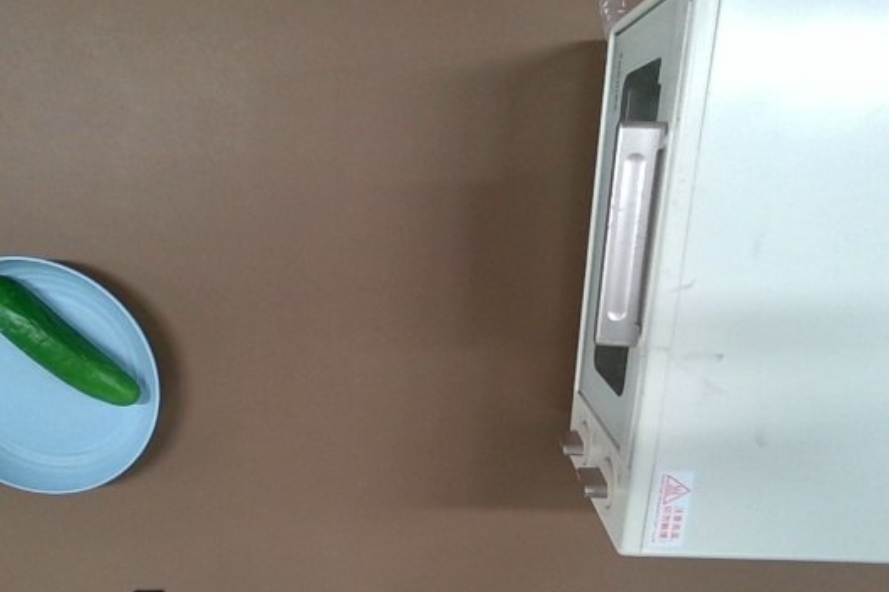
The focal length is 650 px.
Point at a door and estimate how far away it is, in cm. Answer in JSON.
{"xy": [633, 238], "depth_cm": 39.1}
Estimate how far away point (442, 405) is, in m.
0.622
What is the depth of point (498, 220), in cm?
57.3
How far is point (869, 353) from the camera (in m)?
0.393
